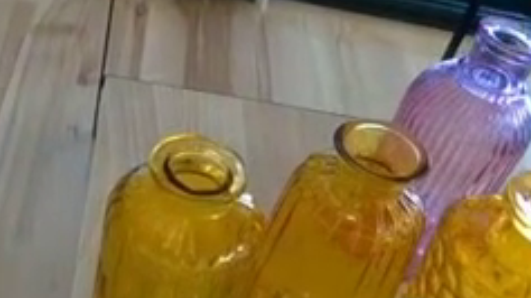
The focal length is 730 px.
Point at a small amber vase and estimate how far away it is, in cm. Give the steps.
Location: (182, 231)
Edge pixels: (103, 239), (254, 261)
Span in pixels = sqrt((254 - 103)**2 + (261 - 239)**2) = 153 px
Physical span ~ 5.7 cm
Depth = focal length * physical span / span in pixels = 730 * 5.7 / 153 = 27.2 cm
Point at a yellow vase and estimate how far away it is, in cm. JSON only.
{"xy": [348, 220], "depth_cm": 26.8}
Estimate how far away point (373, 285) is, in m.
0.281
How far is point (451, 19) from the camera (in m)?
0.672
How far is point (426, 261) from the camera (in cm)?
31.5
